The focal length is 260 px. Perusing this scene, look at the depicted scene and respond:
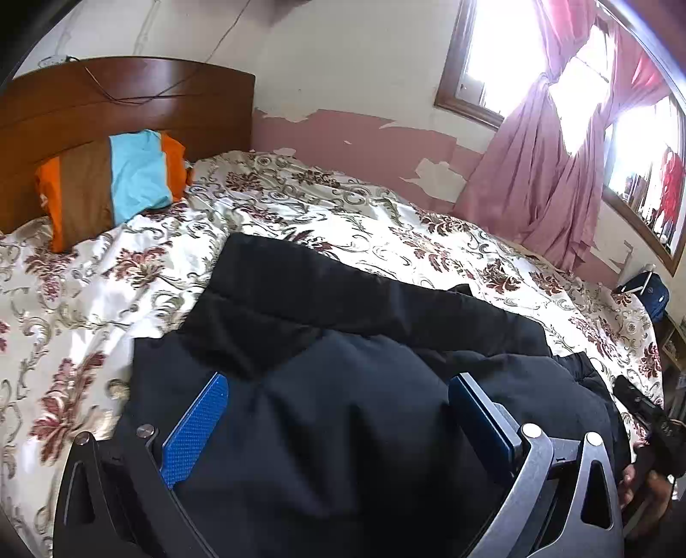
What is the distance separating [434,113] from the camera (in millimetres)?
860

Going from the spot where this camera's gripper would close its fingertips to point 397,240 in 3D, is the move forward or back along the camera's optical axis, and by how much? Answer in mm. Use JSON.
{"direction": "forward", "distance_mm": 339}

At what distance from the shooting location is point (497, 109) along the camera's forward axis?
776 millimetres

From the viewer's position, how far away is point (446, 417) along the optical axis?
3.79 inches

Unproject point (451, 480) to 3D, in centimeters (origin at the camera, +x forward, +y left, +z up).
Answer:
(7.7, -4.3, -6.9)

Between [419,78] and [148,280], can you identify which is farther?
[419,78]

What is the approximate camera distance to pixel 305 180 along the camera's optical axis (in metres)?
0.873

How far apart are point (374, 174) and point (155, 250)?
98.1 centimetres

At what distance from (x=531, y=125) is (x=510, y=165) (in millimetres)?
223

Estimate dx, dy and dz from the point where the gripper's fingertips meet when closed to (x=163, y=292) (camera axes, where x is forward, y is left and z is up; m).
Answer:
(0.195, 0.254, 0.044)

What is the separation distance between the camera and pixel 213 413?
0.291ft

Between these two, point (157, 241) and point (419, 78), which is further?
point (419, 78)

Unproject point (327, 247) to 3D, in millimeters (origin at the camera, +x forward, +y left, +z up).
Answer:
(381, 16, 76)

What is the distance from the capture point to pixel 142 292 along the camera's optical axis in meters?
0.314

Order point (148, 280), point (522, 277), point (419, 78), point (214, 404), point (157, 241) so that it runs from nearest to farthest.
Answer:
point (214, 404), point (148, 280), point (157, 241), point (522, 277), point (419, 78)

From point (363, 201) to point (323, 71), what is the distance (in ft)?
2.519

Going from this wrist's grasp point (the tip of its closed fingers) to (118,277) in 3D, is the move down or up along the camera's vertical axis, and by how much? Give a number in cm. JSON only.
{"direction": "up", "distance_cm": 7.1}

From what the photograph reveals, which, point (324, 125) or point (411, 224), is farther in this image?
point (324, 125)

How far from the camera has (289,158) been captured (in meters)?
1.007

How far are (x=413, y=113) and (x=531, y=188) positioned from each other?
0.583 metres

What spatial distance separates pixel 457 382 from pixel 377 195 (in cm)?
85.1

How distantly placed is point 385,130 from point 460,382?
3.866ft

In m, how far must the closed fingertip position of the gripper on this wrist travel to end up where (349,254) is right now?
0.270

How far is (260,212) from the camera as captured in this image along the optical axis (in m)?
0.688

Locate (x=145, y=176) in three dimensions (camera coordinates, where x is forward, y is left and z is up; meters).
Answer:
(0.525, 0.529, 0.336)

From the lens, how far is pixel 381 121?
957 millimetres

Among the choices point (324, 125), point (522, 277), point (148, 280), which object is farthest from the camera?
point (324, 125)
